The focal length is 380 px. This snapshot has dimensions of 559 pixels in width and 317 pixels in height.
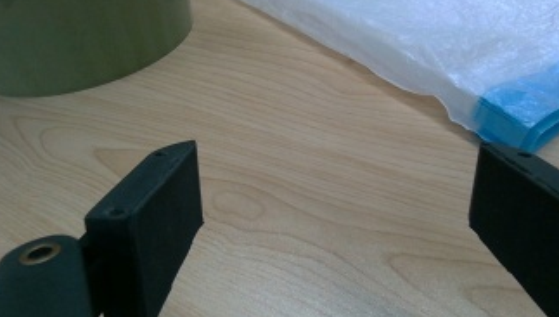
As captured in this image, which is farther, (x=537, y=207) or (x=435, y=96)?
(x=435, y=96)

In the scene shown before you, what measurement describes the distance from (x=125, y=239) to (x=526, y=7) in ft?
1.02

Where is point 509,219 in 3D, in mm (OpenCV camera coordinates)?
(52, 14, 82)

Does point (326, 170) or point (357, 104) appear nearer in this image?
point (326, 170)

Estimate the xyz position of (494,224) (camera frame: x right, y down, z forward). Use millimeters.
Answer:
(51, 16, 87)

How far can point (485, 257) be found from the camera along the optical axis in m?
0.14

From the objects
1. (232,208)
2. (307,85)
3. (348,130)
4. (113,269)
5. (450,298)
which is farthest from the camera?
(307,85)

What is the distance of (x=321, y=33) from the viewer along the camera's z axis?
0.873 ft

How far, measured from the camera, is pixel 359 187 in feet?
0.55

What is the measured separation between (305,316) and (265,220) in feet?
0.14

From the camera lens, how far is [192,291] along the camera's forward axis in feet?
0.47

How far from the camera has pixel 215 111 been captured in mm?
218

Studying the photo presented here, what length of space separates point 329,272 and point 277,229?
2.8cm

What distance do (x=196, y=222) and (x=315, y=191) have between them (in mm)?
82

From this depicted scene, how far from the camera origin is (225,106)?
8.67 inches

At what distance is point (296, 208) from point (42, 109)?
0.570ft

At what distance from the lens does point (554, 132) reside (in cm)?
17.7

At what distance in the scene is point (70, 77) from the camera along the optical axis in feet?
0.78

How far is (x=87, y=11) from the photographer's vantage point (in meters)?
0.22

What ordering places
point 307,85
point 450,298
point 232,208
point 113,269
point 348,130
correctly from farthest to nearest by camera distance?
point 307,85 > point 348,130 > point 232,208 > point 450,298 > point 113,269

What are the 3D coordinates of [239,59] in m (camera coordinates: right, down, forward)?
(-0.027, -0.068, 0.256)

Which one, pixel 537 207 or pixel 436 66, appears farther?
pixel 436 66

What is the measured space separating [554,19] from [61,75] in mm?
327
